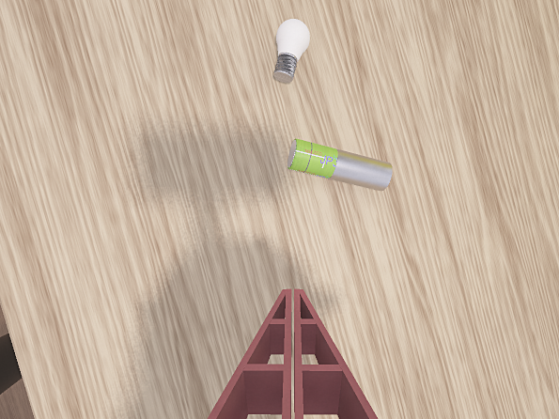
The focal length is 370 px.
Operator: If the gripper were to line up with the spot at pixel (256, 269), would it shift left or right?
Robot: Left!
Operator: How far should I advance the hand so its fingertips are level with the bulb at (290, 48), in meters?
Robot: Roughly 0.176 meters.
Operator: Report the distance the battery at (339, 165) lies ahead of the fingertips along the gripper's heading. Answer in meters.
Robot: Looks like 0.139 meters.
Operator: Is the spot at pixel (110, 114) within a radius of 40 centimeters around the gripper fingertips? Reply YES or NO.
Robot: YES
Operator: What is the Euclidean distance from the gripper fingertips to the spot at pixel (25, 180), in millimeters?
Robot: The spot at pixel (25, 180) is 194 millimeters away.
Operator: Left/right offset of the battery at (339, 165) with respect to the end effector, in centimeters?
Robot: Something like 3.1 centimeters right.
